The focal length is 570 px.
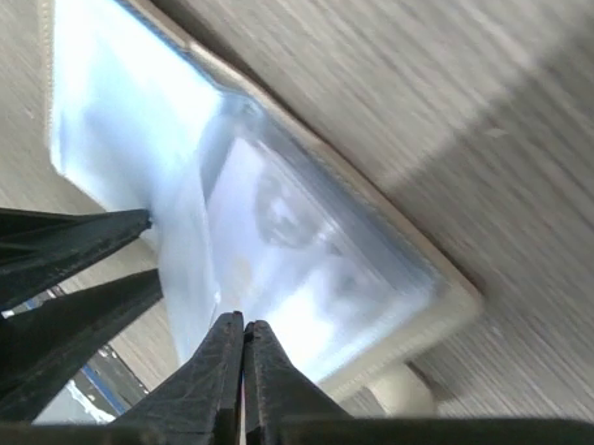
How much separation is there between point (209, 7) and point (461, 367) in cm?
11.9

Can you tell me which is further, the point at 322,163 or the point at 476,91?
the point at 322,163

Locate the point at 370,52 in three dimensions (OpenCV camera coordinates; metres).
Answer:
(0.016, -0.037, 0.128)

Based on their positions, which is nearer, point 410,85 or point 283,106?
point 410,85

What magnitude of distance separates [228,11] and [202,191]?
0.172 feet

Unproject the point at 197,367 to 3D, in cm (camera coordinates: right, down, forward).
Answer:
(-1.9, 2.7, 10.3)

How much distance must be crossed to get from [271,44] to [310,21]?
0.55 inches

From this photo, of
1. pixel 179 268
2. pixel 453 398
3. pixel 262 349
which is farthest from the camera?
pixel 179 268

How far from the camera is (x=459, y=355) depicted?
0.514ft

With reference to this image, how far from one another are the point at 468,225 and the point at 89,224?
133 mm

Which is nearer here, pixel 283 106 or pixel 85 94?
pixel 283 106

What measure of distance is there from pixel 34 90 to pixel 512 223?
0.628 ft

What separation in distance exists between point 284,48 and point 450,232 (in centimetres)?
6.0

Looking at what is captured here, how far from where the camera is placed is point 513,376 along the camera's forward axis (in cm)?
14.9

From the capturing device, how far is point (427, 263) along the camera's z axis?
14.2 cm

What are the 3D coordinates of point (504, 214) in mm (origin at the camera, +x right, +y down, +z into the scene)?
(45, -2, 128)

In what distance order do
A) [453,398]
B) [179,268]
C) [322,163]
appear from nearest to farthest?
1. [322,163]
2. [453,398]
3. [179,268]

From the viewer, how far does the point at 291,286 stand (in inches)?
6.43

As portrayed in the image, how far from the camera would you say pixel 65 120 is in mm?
201

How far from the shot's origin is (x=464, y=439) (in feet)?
0.111

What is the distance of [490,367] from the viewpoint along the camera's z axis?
0.152 metres

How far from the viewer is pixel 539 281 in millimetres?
131

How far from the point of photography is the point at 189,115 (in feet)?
0.527
